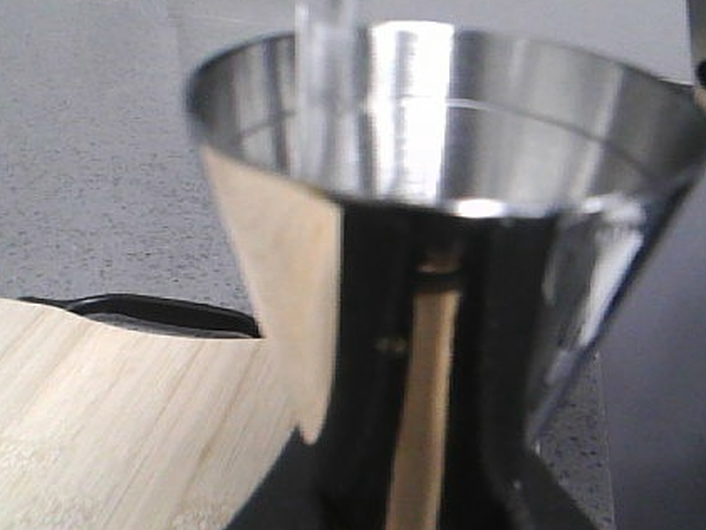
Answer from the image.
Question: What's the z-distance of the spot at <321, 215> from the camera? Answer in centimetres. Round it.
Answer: 7 centimetres

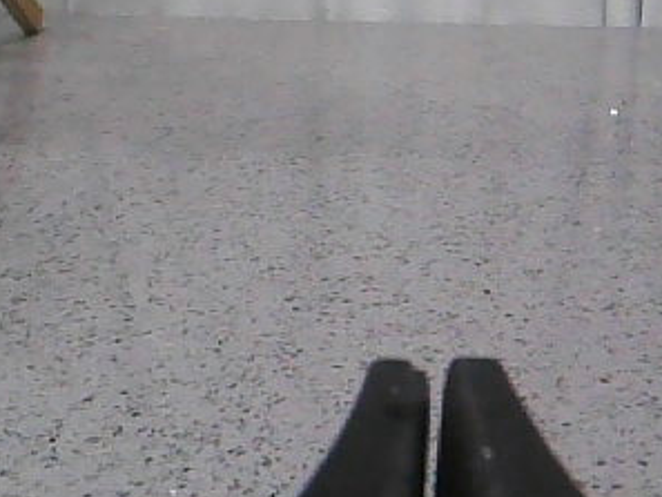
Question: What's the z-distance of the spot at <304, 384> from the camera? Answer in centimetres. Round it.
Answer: 33 centimetres

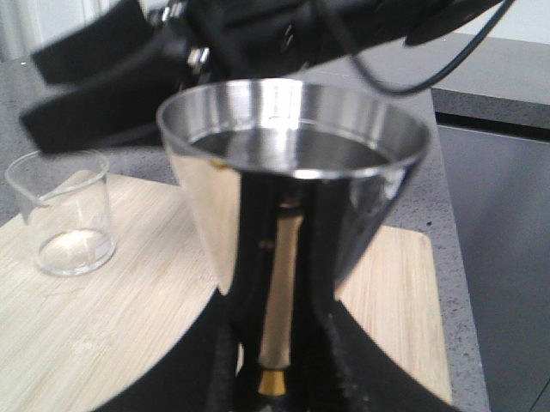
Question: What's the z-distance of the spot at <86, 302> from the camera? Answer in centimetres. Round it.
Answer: 23 centimetres

